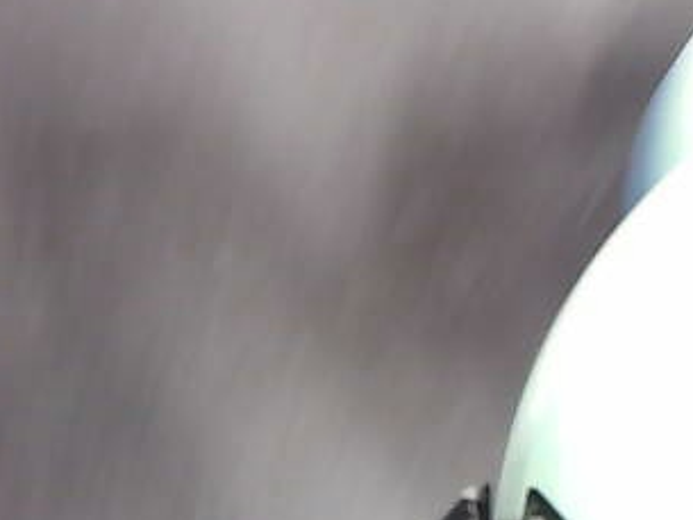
distance camera the spot at [396, 19]
Measure in cm.

35.5 cm

distance camera the spot at [596, 171]
Measure in cm.

34.5 cm

distance camera the spot at [644, 107]
Measure in cm.

35.6 cm

distance camera the spot at [271, 300]
Measure in cm.

31.9 cm

distance camera the spot at [380, 110]
Measure in cm.

34.4 cm

distance camera the spot at [505, 239]
Measure in cm.

33.3 cm

What's the range from the camera to the spot at [328, 244] in cm?

32.7 cm

